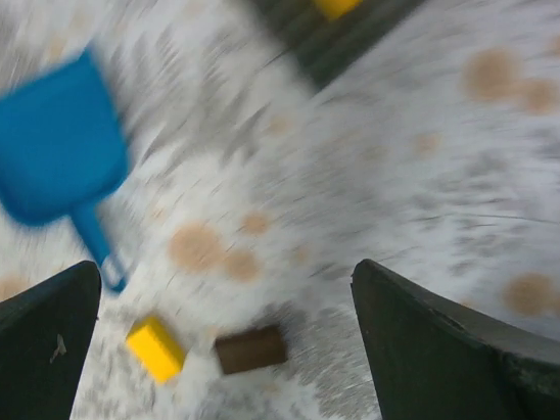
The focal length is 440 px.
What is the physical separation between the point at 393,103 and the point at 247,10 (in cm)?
13.1

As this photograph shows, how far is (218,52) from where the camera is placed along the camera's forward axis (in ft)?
1.10

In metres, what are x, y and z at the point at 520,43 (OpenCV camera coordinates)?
(0.176, -0.123, 0.349)

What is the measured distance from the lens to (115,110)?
0.34m

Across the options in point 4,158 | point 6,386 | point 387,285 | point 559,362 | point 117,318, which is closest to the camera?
point 559,362

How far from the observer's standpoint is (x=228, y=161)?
0.35m

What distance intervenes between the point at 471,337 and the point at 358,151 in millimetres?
286

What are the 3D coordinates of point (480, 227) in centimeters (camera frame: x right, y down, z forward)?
(16.1, 1.4, 37.9)

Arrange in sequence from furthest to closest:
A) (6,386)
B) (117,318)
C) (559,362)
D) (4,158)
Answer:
1. (117,318)
2. (4,158)
3. (6,386)
4. (559,362)

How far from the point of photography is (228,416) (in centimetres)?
40.5

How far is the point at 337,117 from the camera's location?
0.35m

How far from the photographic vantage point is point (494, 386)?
0.249 ft

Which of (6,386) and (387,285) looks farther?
(387,285)

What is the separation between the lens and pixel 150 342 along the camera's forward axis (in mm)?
358

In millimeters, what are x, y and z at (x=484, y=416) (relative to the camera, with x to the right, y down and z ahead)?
(35, 35, 79)

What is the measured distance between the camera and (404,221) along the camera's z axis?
1.227 feet

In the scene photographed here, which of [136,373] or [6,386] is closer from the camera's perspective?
[6,386]

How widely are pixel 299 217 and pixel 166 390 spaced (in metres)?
0.20

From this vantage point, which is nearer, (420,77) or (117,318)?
(420,77)

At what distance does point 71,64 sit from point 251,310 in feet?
0.82

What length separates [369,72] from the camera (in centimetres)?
34.7

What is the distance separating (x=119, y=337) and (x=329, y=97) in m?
0.27

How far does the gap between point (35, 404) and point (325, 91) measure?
0.979ft
